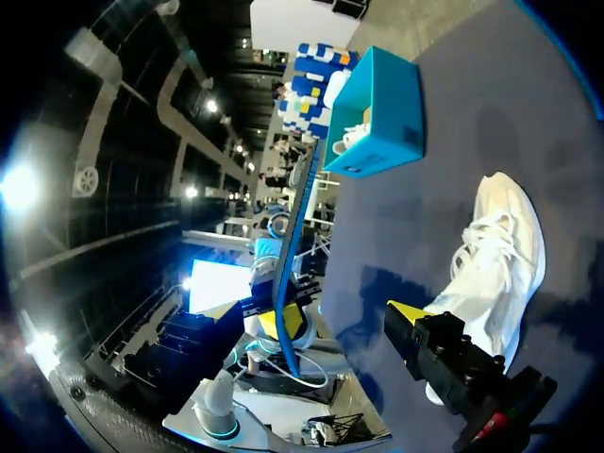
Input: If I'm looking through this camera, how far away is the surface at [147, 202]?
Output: About 393.3 cm.
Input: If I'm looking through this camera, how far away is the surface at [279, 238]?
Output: About 331.4 cm.
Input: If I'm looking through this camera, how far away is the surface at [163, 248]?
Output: About 477.0 cm.
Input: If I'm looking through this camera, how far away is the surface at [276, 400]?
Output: About 210.1 cm.
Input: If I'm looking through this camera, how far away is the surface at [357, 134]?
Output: About 48.6 cm.
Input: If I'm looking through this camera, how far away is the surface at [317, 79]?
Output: About 299.0 cm.
